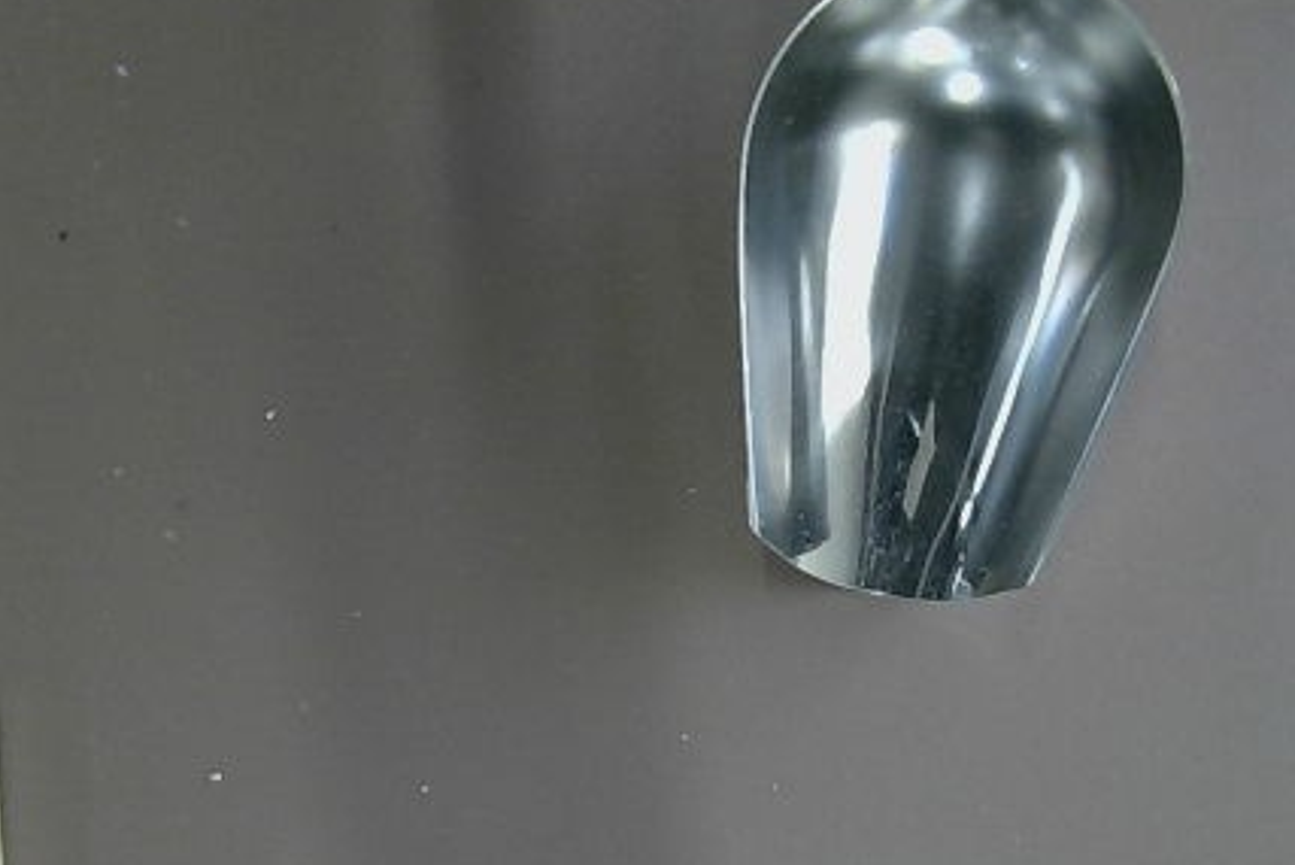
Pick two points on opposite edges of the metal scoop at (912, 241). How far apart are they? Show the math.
Physical size ≈ 9.6 cm
Opposite edges: (738, 241), (1172, 241)
Apparent size = 1172 - 738 = 434 px
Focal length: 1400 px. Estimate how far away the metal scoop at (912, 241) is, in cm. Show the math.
Distance from the camera = focal length * physical size / apparent size = 1400 * 9.6 / 434 = 31.0 cm
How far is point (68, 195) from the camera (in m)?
0.354
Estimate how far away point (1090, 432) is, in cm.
32.3
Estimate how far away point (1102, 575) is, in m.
0.355
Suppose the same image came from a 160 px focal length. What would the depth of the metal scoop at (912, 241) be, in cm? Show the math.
Distance from the camera = focal length * physical size / apparent size = 160 * 9.6 / 434 = 3.5 cm
